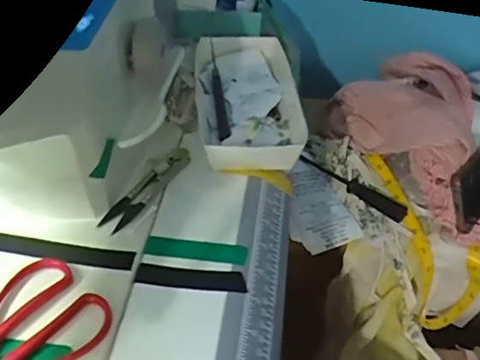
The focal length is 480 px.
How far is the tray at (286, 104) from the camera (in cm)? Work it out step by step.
Edges: (251, 36), (251, 169)
Real size ≈ 12.9 cm
Size in pixels = 169 - 36 = 133 px
Depth = focal length × real size / size in pixels = 480 × 12.9 / 133 = 46.6 cm
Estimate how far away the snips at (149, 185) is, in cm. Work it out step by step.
Edges: (100, 227), (180, 147)
Real size ≈ 9.4 cm
Size in pixels = √((180 - 100)² + (227 - 147)²) = 113 px
Depth = focal length × real size / size in pixels = 480 × 9.4 / 113 = 39.9 cm
